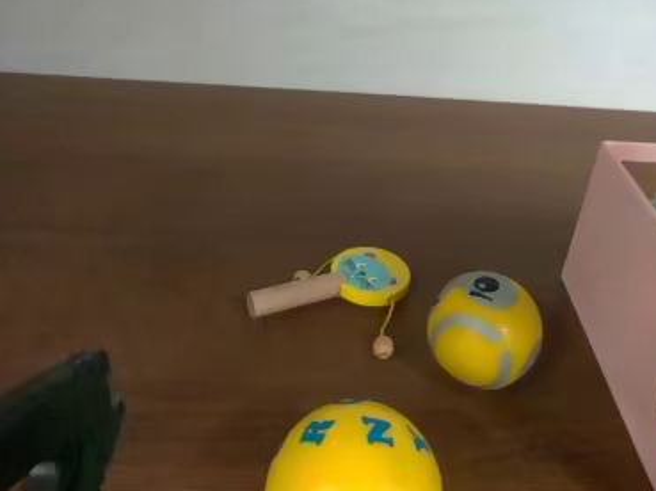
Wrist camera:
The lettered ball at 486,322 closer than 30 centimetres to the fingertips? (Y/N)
Y

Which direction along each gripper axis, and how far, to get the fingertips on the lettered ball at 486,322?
right: 4.2 centimetres, down: 11.2 centimetres and forward: 14.3 centimetres

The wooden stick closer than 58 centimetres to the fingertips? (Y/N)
Y

